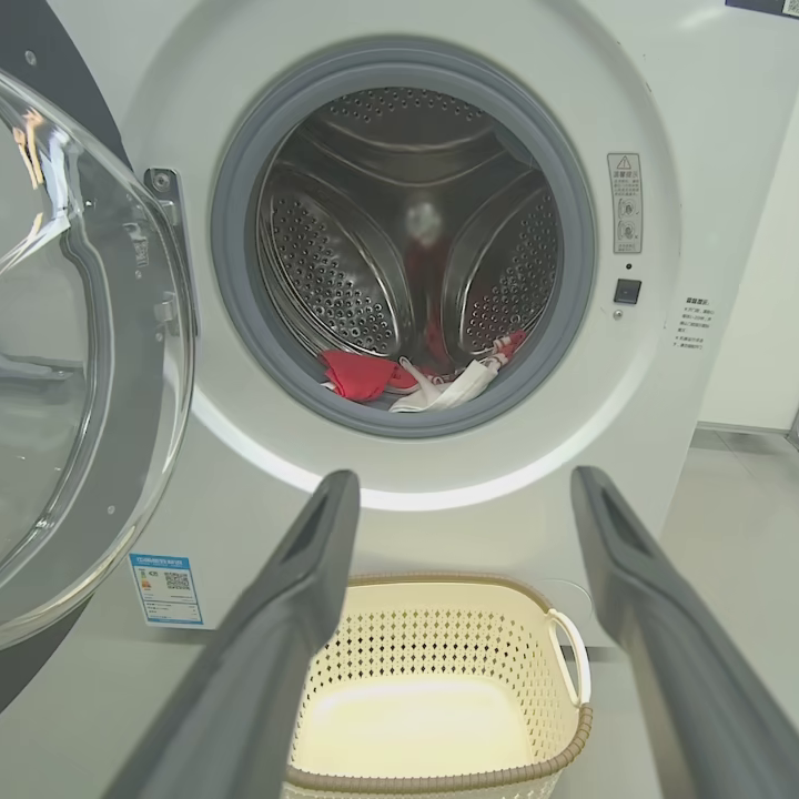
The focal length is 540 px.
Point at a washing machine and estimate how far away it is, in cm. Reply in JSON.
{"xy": [721, 167], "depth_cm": 41.8}
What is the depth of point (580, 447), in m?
0.524
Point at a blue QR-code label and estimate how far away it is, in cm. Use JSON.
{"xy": [165, 589], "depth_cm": 61.4}
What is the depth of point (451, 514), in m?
0.560
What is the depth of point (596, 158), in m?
0.433
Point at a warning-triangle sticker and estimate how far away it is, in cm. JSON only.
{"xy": [625, 202], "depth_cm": 44.8}
